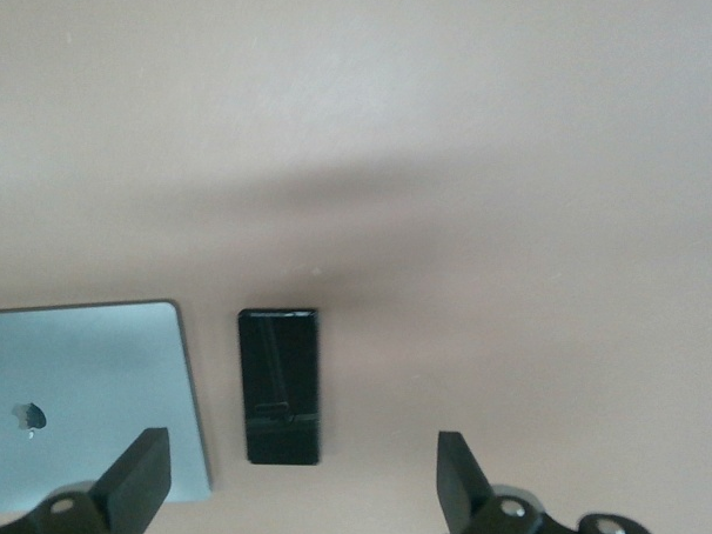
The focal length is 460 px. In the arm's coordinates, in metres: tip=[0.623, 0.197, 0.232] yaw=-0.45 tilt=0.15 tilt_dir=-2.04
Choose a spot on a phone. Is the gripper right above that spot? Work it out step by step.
Phone: pixel (279, 386)
Going straight down, the gripper lands at: (324, 272)
Error right in the image ~ -0.043 m
Error up in the image ~ -0.105 m
Image right, in the arm's axes = (cos(yaw), sin(yaw)) = (cos(-0.45), sin(-0.45)) = (0.900, -0.435)
Image up, in the arm's axes = (-sin(yaw), cos(yaw)) = (0.435, 0.900)
Move = error right * image right + error up * image up = -0.043 * (0.900, -0.435) + (-0.105) * (0.435, 0.900) = (-0.084, -0.076) m
New position = tip + move = (0.623, 0.197) + (-0.084, -0.076) = (0.539, 0.121) m
Distance to move = sqrt((-0.084)**2 + (-0.076)**2) = 0.113 m
Lined up (within 0.02 m)? 0.113 >= 0.02, so no
